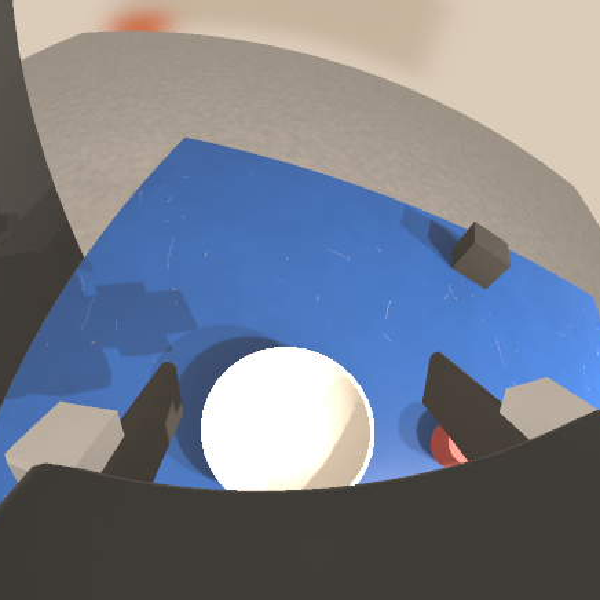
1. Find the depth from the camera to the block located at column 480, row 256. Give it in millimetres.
Roughly 288 mm.
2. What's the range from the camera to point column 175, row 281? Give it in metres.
0.23 m, roughly.
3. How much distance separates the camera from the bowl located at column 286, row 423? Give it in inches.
About 8 in from the camera.
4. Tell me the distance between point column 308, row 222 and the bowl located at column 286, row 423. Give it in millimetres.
189 mm
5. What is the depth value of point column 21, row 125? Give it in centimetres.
I'd say 30 cm.
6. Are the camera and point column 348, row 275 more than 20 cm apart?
yes
